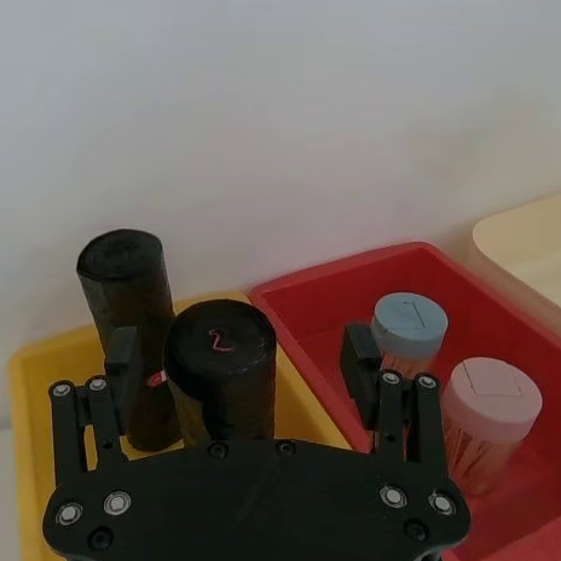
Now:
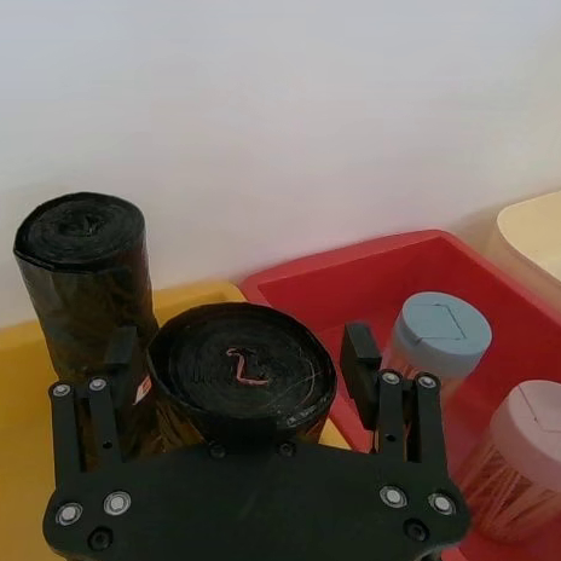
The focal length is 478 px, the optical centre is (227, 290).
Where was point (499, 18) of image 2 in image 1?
[446, 71]
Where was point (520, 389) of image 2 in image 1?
[464, 365]
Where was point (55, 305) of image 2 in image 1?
[104, 305]
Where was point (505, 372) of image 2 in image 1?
hidden
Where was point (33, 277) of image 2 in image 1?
[89, 287]
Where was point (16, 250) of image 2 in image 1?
[78, 270]
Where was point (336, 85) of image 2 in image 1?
[312, 135]
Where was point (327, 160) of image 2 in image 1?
[312, 191]
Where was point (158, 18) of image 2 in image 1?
[170, 105]
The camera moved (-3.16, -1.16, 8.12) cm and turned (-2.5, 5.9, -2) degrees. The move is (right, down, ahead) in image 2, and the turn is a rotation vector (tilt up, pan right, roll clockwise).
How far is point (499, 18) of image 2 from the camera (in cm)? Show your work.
Same point in image 1: (446, 71)
Lens distortion: small
Without the rotation = (446, 71) rotated by (2.5, -5.9, 2) degrees = (400, 62)
Shift in x = 400 - 499 = -99 px
Pixels from centre = 400 - 227 = 173 px
Depth = (focal length * move right - pixels from centre * move ahead) / shift = (478 * (-3.16) - 173 * 8.12) / (-99) = (-1510.48 - 1404.76) / (-99) = -2915.24 / (-99) = 29.4 cm
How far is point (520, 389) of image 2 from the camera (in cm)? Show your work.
Same point in image 1: (464, 365)
Lens distortion: small
Without the rotation = (464, 365) rotated by (2.5, -5.9, 2) degrees = (402, 348)
Shift in x = 402 - 520 = -118 px
Pixels from centre = 402 - 227 = 175 px
Depth = (focal length * move right - pixels from centre * move ahead) / shift = (478 * (-3.16) - 175 * 8.12) / (-118) = (-1510.48 - 1421) / (-118) = -2931.48 / (-118) = 24.8 cm
